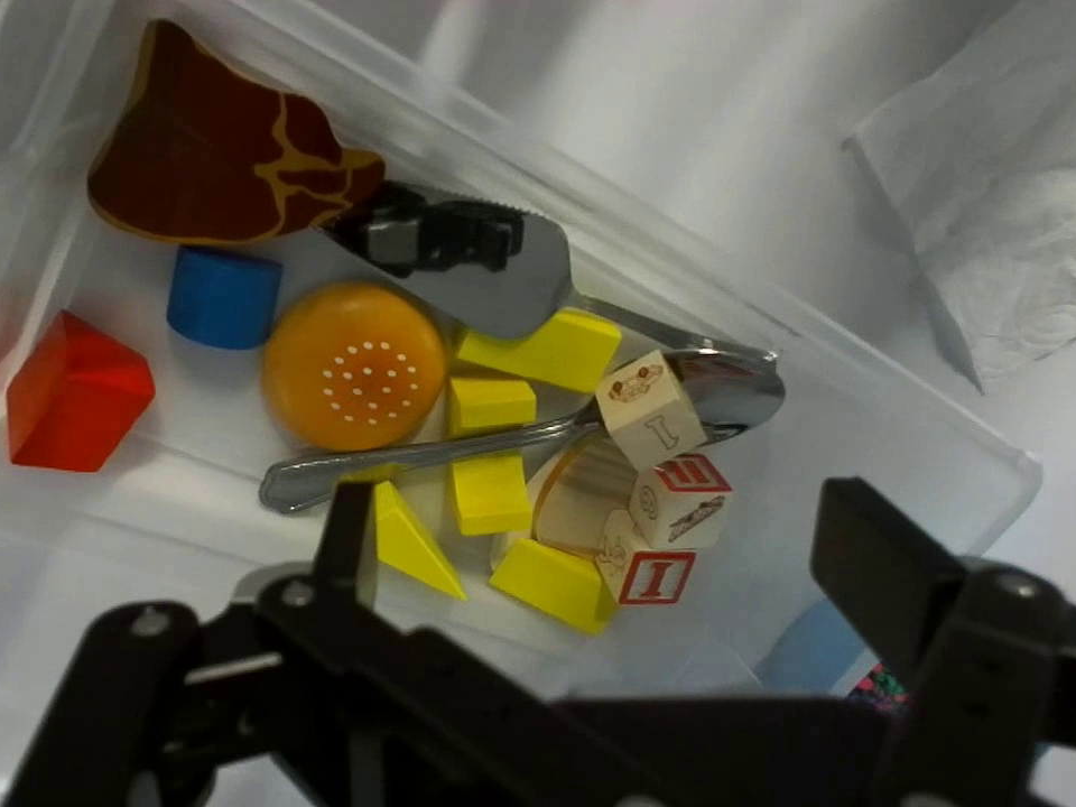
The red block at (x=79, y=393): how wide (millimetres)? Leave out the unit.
43

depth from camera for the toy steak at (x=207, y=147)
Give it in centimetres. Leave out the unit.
26.0

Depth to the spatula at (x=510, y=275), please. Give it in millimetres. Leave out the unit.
302

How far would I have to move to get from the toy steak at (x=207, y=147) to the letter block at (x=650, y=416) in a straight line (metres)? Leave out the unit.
0.188

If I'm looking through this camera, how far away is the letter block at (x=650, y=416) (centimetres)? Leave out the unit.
32.1

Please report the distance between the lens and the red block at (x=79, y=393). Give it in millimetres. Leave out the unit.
272

